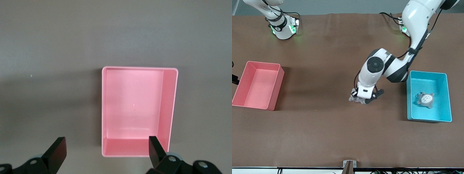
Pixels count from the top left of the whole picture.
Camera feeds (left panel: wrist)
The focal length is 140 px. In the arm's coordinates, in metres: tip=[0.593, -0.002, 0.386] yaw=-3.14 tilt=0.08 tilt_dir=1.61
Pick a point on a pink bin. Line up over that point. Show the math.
Pink bin: at (137, 110)
Spot straight below the gripper: (112, 83)
Offset right in the image: about 0.100 m
Offset up in the image: about -0.113 m
Image right, in the arm's axes = (cos(yaw), sin(yaw)) = (cos(-3.14), sin(-3.14)) = (-1.000, -0.002)
Image up, in the arm's axes = (-sin(yaw), cos(yaw)) = (0.002, -1.000)
Move = offset right * image right + offset up * image up = 0.100 * (-1.000, -0.002) + (-0.113) * (0.002, -1.000) = (-0.100, 0.113) m
Target = tip + move = (0.593, -0.002) + (-0.100, 0.113) = (0.493, 0.111) m
Distance to move = sqrt((-0.100)^2 + 0.113^2) = 0.151 m
Already lined up (within 0.02 m)? 0.151 >= 0.02, so no
